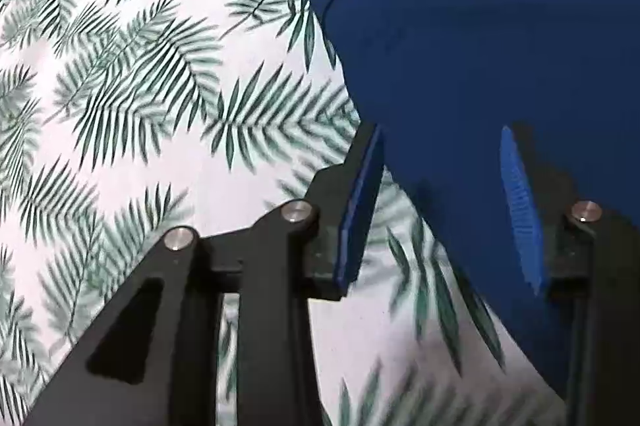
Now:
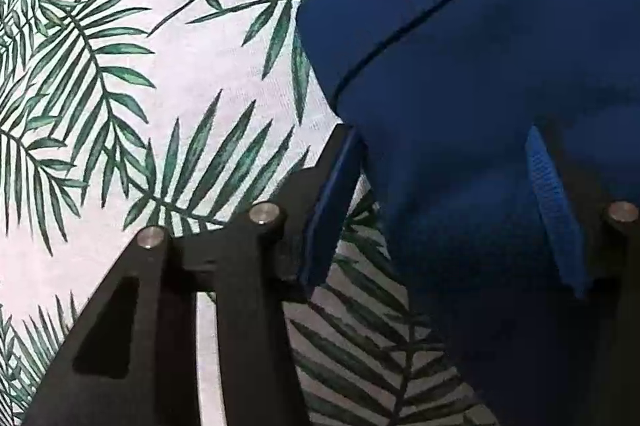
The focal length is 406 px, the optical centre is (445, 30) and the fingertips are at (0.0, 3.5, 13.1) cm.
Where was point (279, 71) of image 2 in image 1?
[297, 48]
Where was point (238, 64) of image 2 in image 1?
[274, 47]
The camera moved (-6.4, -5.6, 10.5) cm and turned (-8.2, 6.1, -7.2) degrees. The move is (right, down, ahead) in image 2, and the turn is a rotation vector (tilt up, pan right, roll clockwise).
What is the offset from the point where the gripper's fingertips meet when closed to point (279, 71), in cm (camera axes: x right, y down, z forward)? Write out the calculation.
Same point in image 1: (297, 48)
Lens distortion: small
With the camera's turn undone = (297, 48) rotated by (8.2, -6.1, 7.2) degrees = (247, -33)
Disparity in y = -33 - 71 = -104 px
Pixels from centre = -33 - 30 = -63 px
Depth = (focal length · move down - pixels from centre · move ahead) / disparity = (406 · (-5.6) - (-63) · 10.5) / (-104) = (-2273.6 - (-661.5)) / (-104) = -1612.1 / (-104) = 15.5 cm
Right of the camera ≈ -6.8 cm
Down from the camera ≈ 1.7 cm
Offset = (right, down, depth) - fingertips = (-6.8, 1.7, 15.5) - (0.0, 3.5, 13.1) = (-6.8, -1.8, 2.4) cm
Would closing now pinch that exact spot? no
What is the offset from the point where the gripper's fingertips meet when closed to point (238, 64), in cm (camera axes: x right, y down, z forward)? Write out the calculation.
Same point in image 1: (274, 47)
Lens distortion: large, but it mostly cancels out here
With the camera's turn undone = (274, 47) rotated by (8.2, -6.1, 7.2) degrees = (222, -38)
Disparity in y = -38 - 64 = -102 px
Pixels from centre = -38 - 30 = -68 px
Depth = (focal length · move down - pixels from centre · move ahead) / disparity = (406 · (-5.6) - (-68) · 10.5) / (-102) = (-2273.6 - (-714)) / (-102) = -1559.6 / (-102) = 15.3 cm
Right of the camera ≈ -8.6 cm
Down from the camera ≈ 1.4 cm
Offset = (right, down, depth) - fingertips = (-8.6, 1.4, 15.3) - (0.0, 3.5, 13.1) = (-8.6, -2.1, 2.2) cm
Would closing now pinch that exact spot? no
